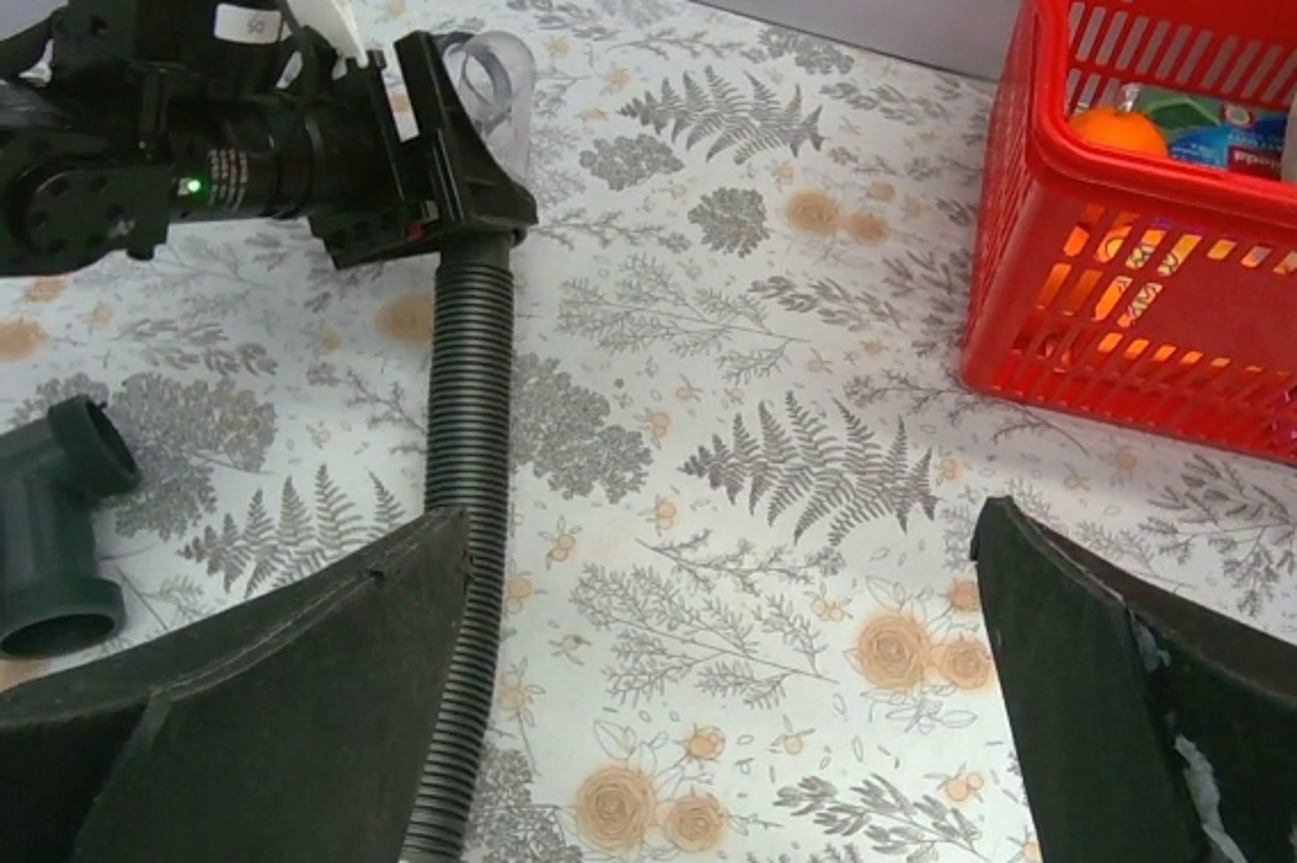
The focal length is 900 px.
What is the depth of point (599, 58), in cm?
70.6
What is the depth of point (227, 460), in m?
0.527
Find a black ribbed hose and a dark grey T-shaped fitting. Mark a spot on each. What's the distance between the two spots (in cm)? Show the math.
Black ribbed hose: pixel (469, 405), depth: about 49.2 cm
Dark grey T-shaped fitting: pixel (69, 460), depth: about 46.9 cm
Difference in the image plane: about 20.8 cm
Depth difference = 49.2 - 46.9 = 2.3 cm
Straight-line distance = sqrt(difference in the image plane^2 + depth difference^2) = sqrt(20.8^2 + 2.3^2) = 20.9 cm
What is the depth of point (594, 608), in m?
0.502
